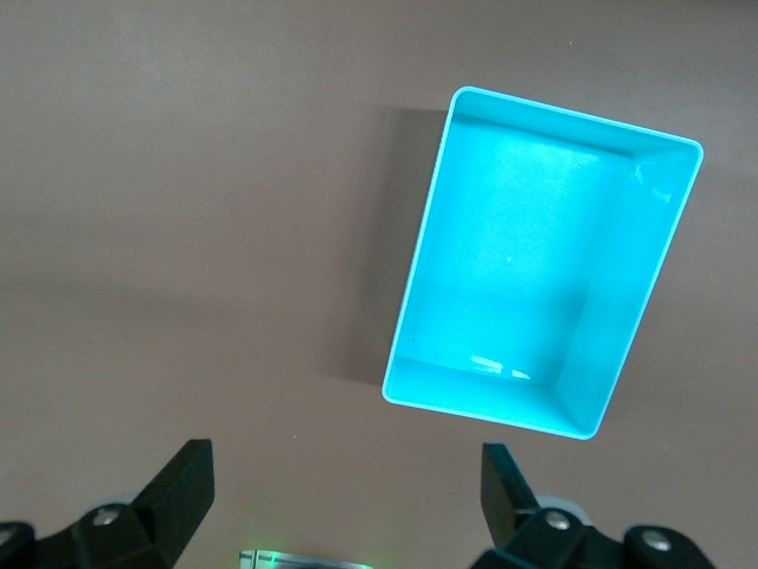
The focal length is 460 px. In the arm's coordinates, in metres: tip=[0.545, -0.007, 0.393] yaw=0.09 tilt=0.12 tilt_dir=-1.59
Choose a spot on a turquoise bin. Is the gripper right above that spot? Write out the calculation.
Turquoise bin: pixel (638, 298)
Where the gripper would land: (373, 258)
Gap right in the picture ≈ 0.268 m
Gap up in the picture ≈ -0.026 m
Picture right, in the arm's axes = (cos(yaw), sin(yaw)) = (cos(0.09), sin(0.09)) = (0.996, 0.090)
Picture up, in the arm's axes = (-sin(yaw), cos(yaw)) = (-0.090, 0.996)
Move = gap right × picture right + gap up × picture up = 0.268 × (0.996, 0.090) + (-0.026) × (-0.090, 0.996) = (0.269, -0.002) m
Target = tip + move = (0.545, -0.007) + (0.269, -0.002) = (0.814, -0.009) m
Length of the move = √(0.269² + (-0.002)²) = 0.269 m
Lined up (within 0.02 m)? 0.269 ≥ 0.02, so no
